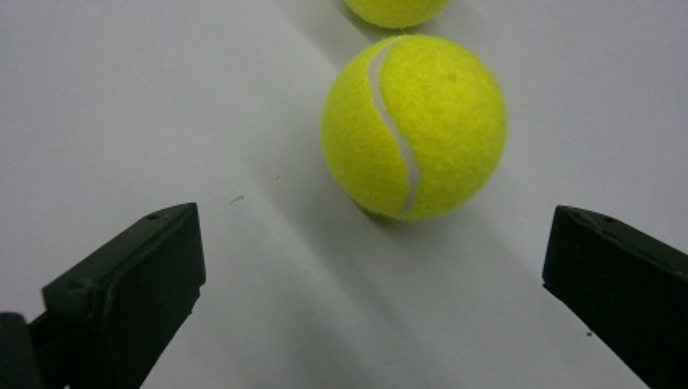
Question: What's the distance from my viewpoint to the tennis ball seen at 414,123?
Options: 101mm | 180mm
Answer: 101mm

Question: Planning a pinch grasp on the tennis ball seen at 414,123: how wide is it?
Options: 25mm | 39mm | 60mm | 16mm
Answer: 60mm

